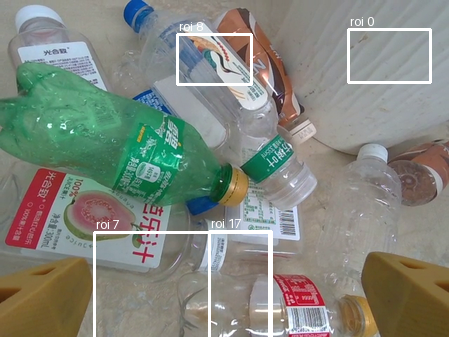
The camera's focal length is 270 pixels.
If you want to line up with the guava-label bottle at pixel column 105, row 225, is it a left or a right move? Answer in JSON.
{"estimate": "left"}

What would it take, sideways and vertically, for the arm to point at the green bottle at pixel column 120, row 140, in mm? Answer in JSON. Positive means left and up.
{"left_mm": 60, "up_mm": 16}

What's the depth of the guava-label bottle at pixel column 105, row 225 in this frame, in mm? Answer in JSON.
{"estimate_mm": 179}

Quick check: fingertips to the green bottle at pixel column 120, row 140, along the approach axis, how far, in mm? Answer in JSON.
{"estimate_mm": 79}

